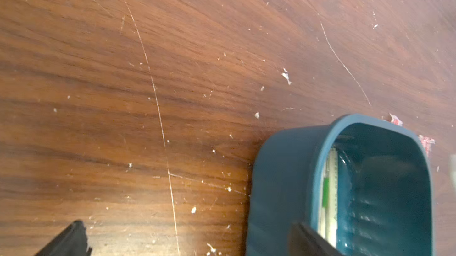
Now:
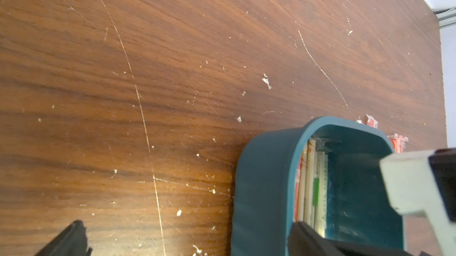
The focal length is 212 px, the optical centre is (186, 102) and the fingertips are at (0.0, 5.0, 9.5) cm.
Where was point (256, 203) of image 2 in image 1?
[276, 203]
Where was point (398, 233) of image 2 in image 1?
[427, 241]
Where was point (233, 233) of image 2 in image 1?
[248, 233]
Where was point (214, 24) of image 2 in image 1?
[233, 14]
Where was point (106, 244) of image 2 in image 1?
[120, 239]
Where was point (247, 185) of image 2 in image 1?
[265, 184]
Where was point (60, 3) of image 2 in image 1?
out of view
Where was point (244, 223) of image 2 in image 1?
[261, 223]
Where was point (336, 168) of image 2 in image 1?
[357, 170]
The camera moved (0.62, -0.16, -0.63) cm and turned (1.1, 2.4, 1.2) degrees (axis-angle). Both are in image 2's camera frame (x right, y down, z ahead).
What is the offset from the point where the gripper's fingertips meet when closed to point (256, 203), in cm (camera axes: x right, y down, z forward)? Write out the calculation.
In image 1: (276, 203)
Lens distortion: small, but non-square pixels can throw off triangulation
Depth by eye ≈ 15.4 cm
Right of the camera ≈ 5.1 cm
Down from the camera ≈ 6.8 cm
From the fingertips = (right, down, depth) − fingertips = (5.1, 6.8, 15.4) − (0.0, 5.0, 9.5) = (5.1, 1.8, 5.9) cm
Between the fingers? no
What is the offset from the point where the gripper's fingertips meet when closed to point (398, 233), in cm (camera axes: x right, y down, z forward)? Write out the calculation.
In image 1: (427, 241)
Lens distortion: small
With the camera's turn undone = (427, 241) rotated by (-1.1, -2.4, -1.2) degrees = (413, 236)
Disparity in x = 413 − 398 = 15 px
Pixels from centre = 413 − 186 = 227 px
Depth = (focal length × move right − pixels from centre × move ahead) ÷ disparity = (212 × 0.62 − 227 × (-0.63)) ÷ 15 = (131.44 − (-143.01)) ÷ 15 = 274.45 ÷ 15 = 18.3 cm
Right of the camera ≈ 18.4 cm
Down from the camera ≈ 10.5 cm
From the fingertips = (right, down, depth) − fingertips = (18.4, 10.5, 18.3) − (0.0, 5.0, 9.5) = (18.4, 5.5, 8.8) cm
Between the fingers? no
